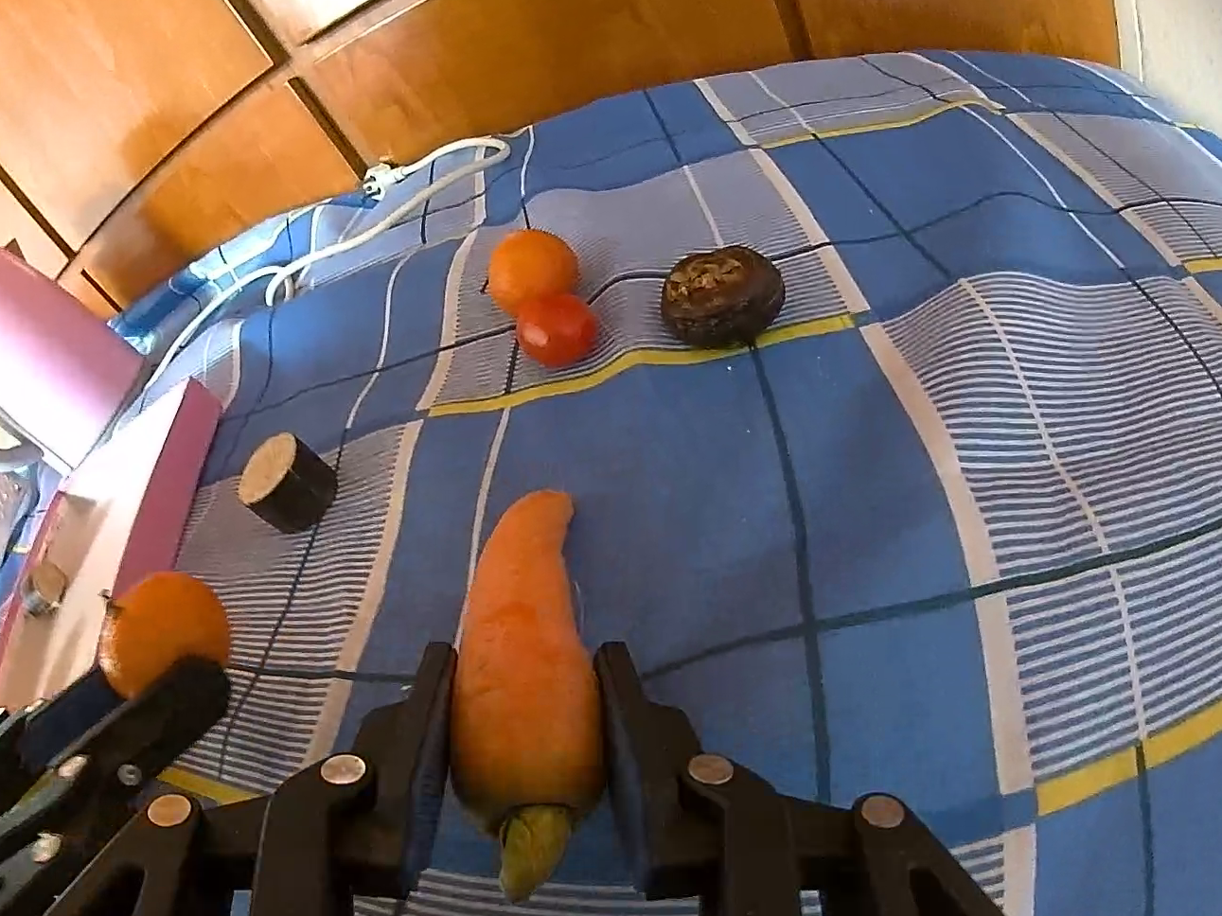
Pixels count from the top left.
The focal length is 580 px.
The image puts the red tomato near 555,326 at a depth of eight inches.
The red tomato near 555,326 is approximately one inch in width.
The actual distance between the carrot near 528,745 and the pink kettle near 40,361 is close to twenty-one inches.
